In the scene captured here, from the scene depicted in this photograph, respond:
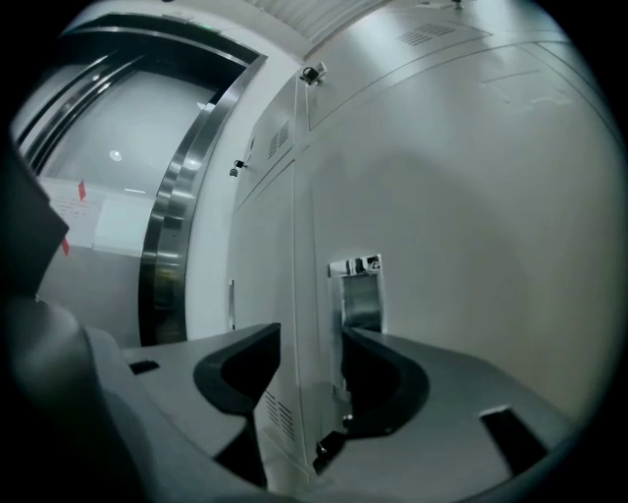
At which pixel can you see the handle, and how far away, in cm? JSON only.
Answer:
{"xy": [361, 296], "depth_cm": 9.2}

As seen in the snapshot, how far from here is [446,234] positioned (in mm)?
61

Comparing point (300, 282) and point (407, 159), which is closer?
point (407, 159)

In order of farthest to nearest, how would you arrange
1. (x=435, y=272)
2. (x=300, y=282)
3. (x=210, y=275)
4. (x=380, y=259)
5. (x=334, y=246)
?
(x=210, y=275) → (x=300, y=282) → (x=334, y=246) → (x=380, y=259) → (x=435, y=272)

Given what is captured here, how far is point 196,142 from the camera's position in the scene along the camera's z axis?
1.136ft

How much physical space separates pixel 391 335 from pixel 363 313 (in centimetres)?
2.2

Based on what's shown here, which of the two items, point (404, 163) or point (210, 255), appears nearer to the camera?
point (404, 163)

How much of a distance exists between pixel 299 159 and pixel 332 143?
5.3 centimetres

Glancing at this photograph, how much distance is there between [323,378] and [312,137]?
0.840 feet

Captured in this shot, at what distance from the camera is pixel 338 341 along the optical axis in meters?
0.10

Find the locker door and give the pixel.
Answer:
(470, 246)

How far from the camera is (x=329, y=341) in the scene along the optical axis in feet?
0.34

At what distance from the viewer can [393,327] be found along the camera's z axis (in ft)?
0.24

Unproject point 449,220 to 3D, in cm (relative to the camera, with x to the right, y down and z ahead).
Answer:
(7.0, -1.5, 6.0)

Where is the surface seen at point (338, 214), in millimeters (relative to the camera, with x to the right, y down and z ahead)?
(19, -28, 115)

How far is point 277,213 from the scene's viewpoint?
18.8 centimetres

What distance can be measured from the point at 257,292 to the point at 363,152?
209mm

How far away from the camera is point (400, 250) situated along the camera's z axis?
0.08m

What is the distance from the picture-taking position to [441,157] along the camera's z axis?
0.206ft
